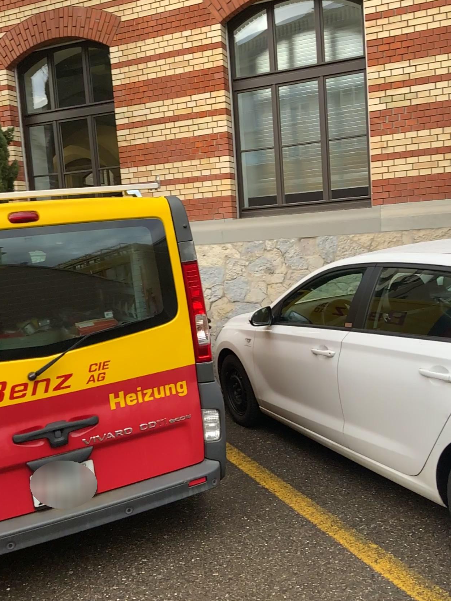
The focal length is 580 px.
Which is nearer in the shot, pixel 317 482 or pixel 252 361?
pixel 317 482

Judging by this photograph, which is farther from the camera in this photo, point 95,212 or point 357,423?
point 357,423

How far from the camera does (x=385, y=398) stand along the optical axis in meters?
3.10

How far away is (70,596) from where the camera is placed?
8.98ft

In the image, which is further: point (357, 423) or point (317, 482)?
point (317, 482)

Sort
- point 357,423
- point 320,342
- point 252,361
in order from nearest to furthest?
point 357,423 → point 320,342 → point 252,361

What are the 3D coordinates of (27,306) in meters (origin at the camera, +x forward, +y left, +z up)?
(2.71, 0.93, -0.03)

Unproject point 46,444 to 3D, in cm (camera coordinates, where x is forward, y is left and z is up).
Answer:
(277, 86, -69)

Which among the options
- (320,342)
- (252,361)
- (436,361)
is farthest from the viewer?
(252,361)

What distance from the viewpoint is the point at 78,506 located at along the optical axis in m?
2.80

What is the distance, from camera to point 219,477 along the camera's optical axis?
3.71 meters

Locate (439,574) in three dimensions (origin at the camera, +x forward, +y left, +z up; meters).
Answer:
(2.64, -0.96, -1.24)

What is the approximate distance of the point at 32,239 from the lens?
2725 mm

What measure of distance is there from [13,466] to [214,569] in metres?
1.08

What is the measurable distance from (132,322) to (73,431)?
1.96 feet

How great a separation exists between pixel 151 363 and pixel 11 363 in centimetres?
68

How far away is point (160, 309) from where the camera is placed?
118 inches

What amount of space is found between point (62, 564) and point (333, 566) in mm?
1369

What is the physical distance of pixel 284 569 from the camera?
9.09 ft

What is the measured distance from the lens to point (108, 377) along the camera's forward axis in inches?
114

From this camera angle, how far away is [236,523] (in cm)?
325

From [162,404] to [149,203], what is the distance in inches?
41.3

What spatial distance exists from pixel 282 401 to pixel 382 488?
97 cm
